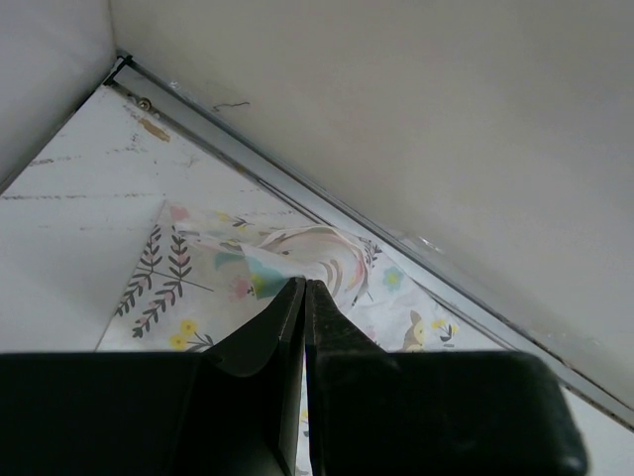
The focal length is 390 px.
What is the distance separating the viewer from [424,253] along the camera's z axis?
1.483 feet

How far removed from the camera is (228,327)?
0.35 m

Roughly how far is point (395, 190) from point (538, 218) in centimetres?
12.3

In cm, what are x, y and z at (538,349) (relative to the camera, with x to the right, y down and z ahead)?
(30.1, 14.6, 52.9)

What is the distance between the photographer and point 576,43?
19.2 cm

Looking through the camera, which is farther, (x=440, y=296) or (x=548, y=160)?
(x=440, y=296)

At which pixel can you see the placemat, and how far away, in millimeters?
(168, 288), 336 millimeters

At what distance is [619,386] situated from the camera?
1.766ft

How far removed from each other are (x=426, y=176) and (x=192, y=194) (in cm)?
21.3

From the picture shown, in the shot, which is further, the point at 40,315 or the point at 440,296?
the point at 440,296

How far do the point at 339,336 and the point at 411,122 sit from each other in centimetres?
23.4

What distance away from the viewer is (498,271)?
0.42 meters

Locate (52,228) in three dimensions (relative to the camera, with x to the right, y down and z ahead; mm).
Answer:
(-214, -12, 308)

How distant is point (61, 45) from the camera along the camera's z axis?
0.951ft

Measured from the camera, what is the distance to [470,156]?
288mm

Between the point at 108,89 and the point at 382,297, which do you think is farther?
the point at 382,297

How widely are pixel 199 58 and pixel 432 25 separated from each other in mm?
200

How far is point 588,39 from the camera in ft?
0.62
